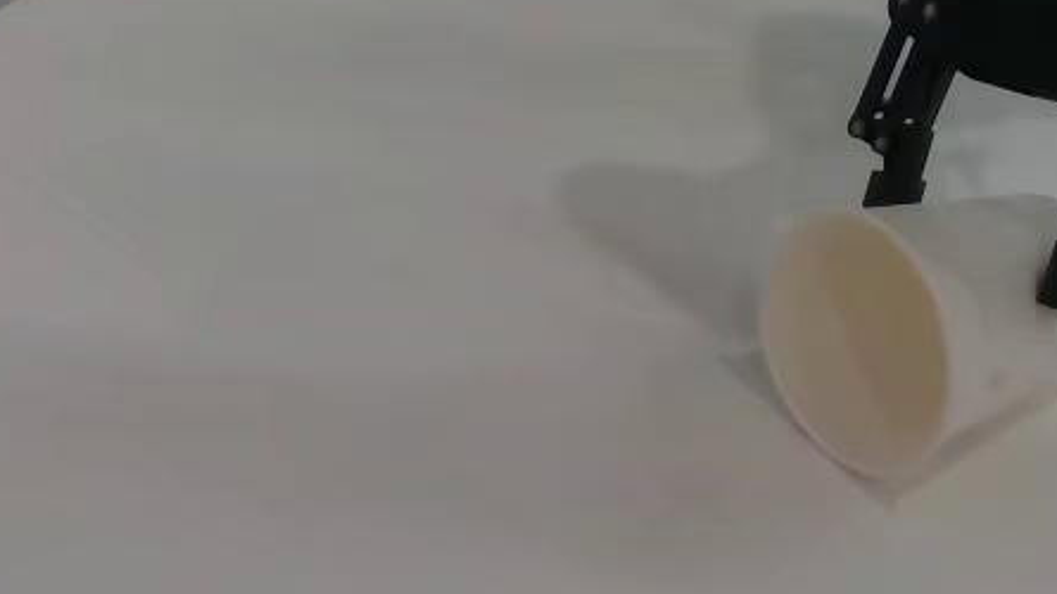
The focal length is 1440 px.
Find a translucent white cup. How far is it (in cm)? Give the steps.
Pixel: (906, 331)
Edge pixels: (909, 208), (932, 459)
Size in pixels = √((932 - 909)² + (459 - 208)²) = 252 px
Physical size ≈ 6.6 cm
Distance = focal length × physical size / size in pixels = 1440 × 6.6 / 252 = 37.7 cm
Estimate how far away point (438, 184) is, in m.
0.517
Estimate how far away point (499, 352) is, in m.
0.438
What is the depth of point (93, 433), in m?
0.400
